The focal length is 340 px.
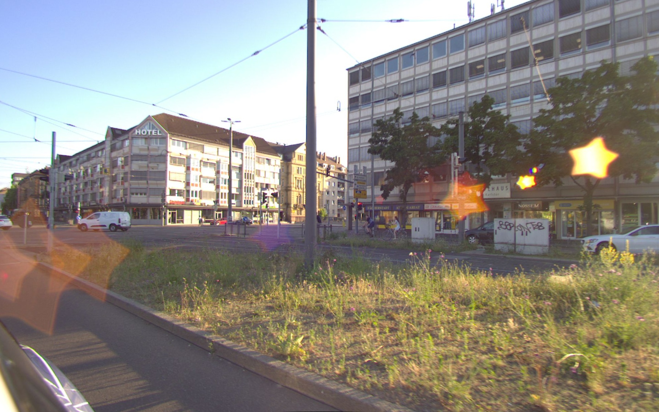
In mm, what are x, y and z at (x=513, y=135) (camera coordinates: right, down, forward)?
(13134, -4711, 23749)

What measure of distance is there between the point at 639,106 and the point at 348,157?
26531 mm

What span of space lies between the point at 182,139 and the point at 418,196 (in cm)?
4881

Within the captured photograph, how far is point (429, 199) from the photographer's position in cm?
3486

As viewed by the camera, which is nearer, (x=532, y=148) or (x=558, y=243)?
(x=558, y=243)

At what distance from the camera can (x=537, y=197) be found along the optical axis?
2688 cm

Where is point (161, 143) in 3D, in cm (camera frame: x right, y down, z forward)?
(-3180, -1162, 6683)

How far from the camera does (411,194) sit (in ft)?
119

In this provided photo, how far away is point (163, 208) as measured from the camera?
62412 mm

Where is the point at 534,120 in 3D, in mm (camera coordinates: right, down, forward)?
(15033, -5857, 24531)

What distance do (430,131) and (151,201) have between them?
53.1 meters

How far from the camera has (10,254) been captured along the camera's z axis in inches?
488

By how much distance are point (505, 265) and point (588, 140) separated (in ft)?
53.0

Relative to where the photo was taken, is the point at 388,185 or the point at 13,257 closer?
the point at 13,257

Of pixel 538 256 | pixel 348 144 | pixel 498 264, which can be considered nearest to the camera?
pixel 498 264

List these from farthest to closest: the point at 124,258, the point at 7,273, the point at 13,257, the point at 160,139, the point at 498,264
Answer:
1. the point at 160,139
2. the point at 13,257
3. the point at 498,264
4. the point at 124,258
5. the point at 7,273

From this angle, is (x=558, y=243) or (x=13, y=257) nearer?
(x=13, y=257)

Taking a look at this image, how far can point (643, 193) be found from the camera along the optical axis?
79.0 feet

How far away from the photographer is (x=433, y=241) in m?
16.4

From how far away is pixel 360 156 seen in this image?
40.8 m

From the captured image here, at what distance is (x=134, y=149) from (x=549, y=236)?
219ft

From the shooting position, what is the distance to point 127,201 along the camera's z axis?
204ft

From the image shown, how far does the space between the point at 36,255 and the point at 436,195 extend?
3103cm
